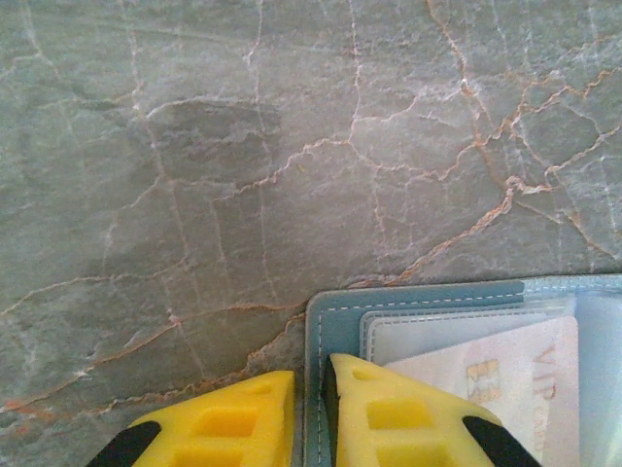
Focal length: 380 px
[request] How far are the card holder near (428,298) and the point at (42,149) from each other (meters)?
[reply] 0.090 meters
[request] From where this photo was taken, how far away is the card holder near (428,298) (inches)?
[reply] 3.7 inches
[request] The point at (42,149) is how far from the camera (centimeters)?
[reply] 7.2 centimeters
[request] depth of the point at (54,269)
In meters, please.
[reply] 0.077 meters
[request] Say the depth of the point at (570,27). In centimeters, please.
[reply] 9.4 centimeters
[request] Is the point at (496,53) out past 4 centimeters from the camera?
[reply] yep
